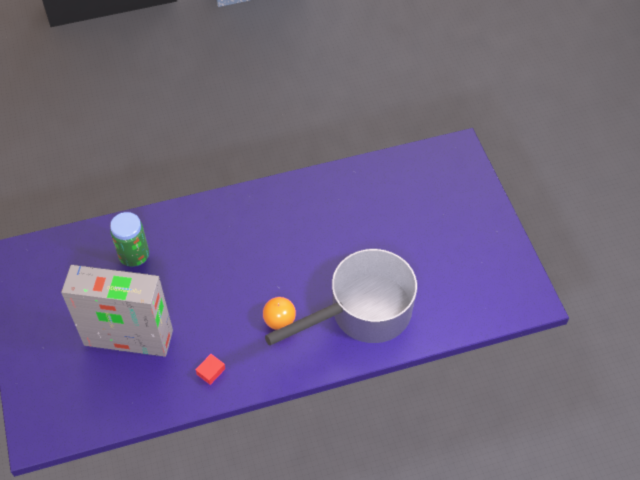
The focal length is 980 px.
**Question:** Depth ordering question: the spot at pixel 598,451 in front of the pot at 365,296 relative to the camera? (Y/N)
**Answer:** N.

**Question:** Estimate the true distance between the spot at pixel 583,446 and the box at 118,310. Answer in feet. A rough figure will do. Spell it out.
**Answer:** Five feet.

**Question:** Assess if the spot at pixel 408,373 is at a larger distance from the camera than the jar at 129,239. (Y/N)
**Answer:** Y.

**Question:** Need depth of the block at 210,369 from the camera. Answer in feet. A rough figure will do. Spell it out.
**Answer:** Six feet.

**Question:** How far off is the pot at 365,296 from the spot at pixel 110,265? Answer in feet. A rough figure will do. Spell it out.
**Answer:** Two feet.

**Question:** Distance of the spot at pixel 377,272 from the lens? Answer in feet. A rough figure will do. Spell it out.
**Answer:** Seven feet.

